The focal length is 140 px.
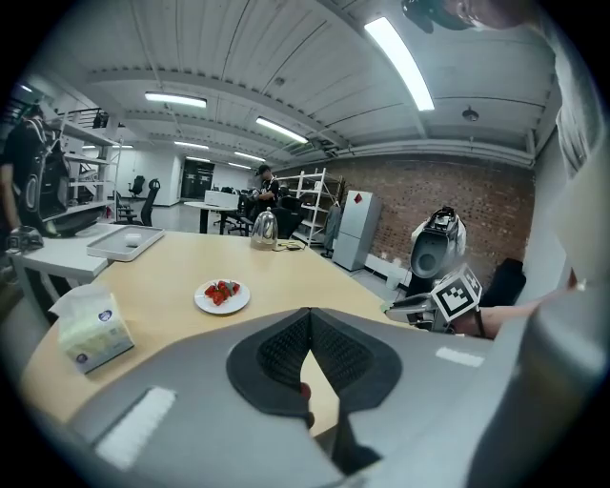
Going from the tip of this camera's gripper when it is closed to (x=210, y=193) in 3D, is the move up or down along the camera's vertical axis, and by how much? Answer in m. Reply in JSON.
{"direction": "up", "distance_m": 0.878}

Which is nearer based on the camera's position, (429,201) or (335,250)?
(429,201)

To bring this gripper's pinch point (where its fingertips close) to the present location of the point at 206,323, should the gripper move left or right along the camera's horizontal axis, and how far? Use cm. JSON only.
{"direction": "left", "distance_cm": 23.5}

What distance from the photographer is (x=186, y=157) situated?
4.210m

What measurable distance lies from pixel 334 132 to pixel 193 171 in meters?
5.358

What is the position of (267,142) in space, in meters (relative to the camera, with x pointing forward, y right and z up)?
(3.743, -1.194, 2.913)

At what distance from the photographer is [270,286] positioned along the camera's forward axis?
47.1cm

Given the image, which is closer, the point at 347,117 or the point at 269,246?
the point at 269,246

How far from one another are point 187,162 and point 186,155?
10.85 inches

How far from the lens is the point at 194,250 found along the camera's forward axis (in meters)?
0.569

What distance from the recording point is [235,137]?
3692 millimetres

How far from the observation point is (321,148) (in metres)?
3.375

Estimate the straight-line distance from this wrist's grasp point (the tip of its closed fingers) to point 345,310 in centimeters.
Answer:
37.7

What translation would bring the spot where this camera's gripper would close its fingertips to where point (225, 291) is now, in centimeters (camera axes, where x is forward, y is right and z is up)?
(23.4, -22.8, -8.6)

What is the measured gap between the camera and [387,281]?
232.0 cm

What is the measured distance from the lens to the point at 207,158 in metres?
4.418

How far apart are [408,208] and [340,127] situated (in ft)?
7.113

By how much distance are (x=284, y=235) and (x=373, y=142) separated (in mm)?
3056

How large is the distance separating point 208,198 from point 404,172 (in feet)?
12.024

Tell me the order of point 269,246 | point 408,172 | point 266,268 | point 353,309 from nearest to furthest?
point 353,309 → point 266,268 → point 269,246 → point 408,172

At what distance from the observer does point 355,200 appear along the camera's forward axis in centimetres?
253.3

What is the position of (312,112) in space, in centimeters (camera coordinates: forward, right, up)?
(224.6, 9.5, 245.6)

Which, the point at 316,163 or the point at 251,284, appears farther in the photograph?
the point at 316,163

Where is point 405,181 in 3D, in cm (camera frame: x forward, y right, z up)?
(230.6, 186.4, 110.2)

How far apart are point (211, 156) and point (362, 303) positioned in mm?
6531

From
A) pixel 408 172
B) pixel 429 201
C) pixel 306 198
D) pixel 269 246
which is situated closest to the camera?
pixel 269 246

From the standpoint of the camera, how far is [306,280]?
0.564m
